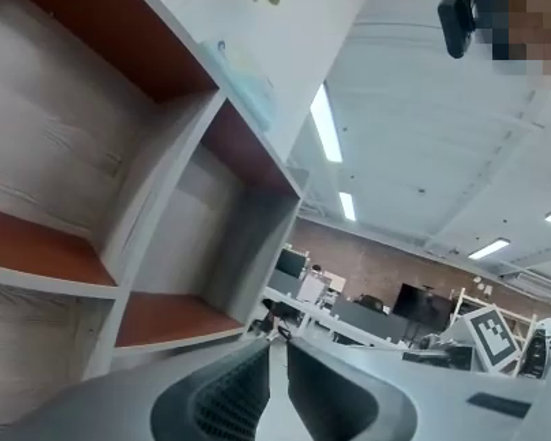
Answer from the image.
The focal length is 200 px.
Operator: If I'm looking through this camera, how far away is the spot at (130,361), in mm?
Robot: Approximately 288 millimeters
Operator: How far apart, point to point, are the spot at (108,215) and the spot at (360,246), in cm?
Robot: Approximately 509.6 centimeters
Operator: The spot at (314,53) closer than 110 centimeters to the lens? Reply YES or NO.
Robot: YES
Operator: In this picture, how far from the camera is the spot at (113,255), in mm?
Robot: Approximately 171 millimeters
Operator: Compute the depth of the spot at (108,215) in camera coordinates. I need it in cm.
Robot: Approximately 20.3 centimeters
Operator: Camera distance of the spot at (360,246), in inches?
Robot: Approximately 186.1 inches
